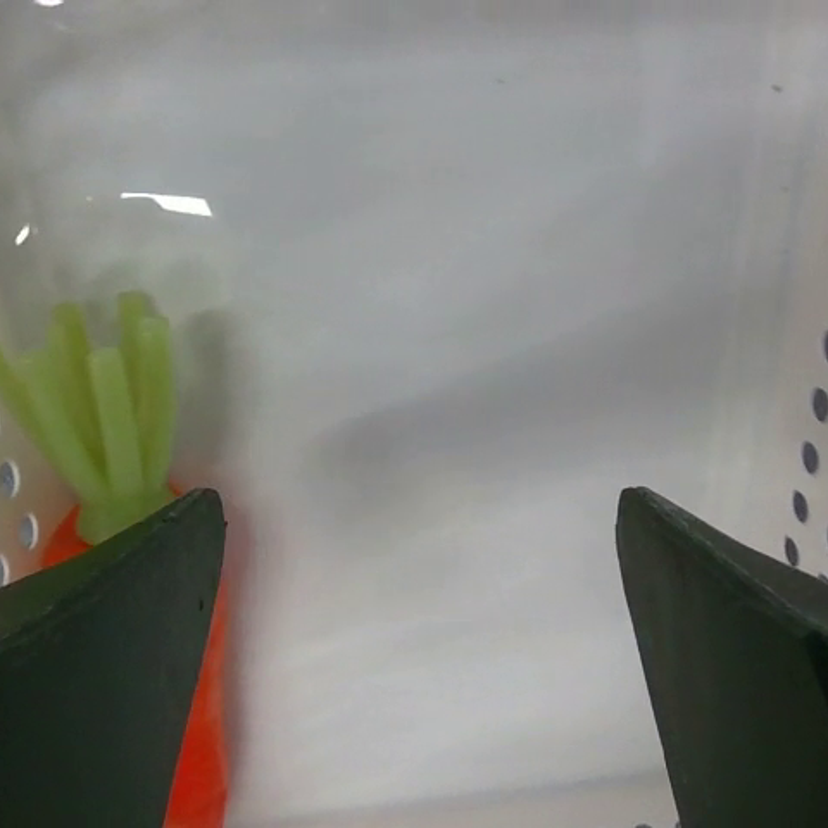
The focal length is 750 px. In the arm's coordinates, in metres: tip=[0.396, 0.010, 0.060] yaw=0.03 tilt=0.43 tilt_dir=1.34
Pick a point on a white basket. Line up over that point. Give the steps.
White basket: at (530, 185)
Going straight down, the gripper lands at: (399, 395)
Gap right in the image ≈ 0.031 m
Gap up in the image ≈ 0.053 m
Image right, in the arm's axes = (cos(yaw), sin(yaw)) = (cos(0.03), sin(0.03)) = (1.000, 0.030)
Image up, in the arm's axes = (-sin(yaw), cos(yaw)) = (-0.030, 1.000)
Move = gap right × image right + gap up × image up = 0.031 × (1.000, 0.030) + 0.053 × (-0.030, 1.000) = (0.029, 0.054) m
New position = tip + move = (0.396, 0.010) + (0.029, 0.054) = (0.425, 0.064) m
Length of the move = √(0.029² + 0.054²) = 0.061 m
Already lined up (within 0.02 m)? 0.061 ≥ 0.02, so no
